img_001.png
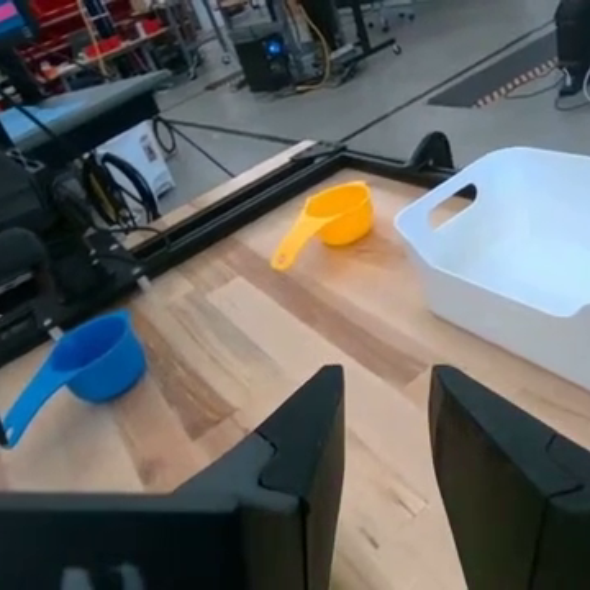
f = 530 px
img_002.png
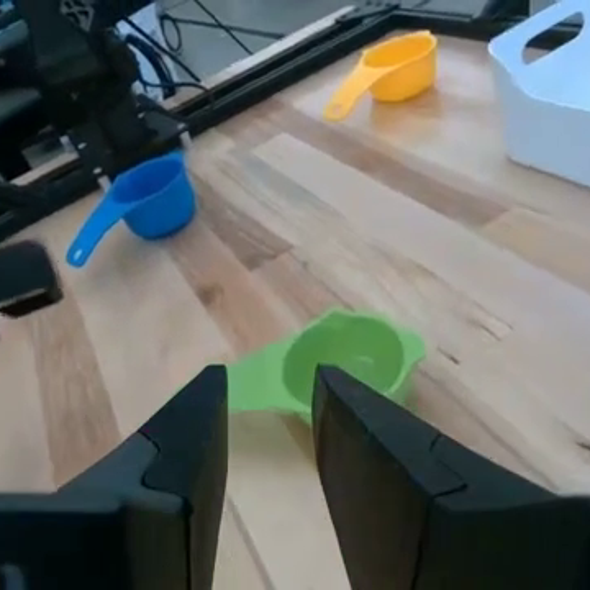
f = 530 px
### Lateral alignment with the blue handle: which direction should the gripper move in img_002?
left

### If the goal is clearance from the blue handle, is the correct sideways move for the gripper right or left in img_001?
right

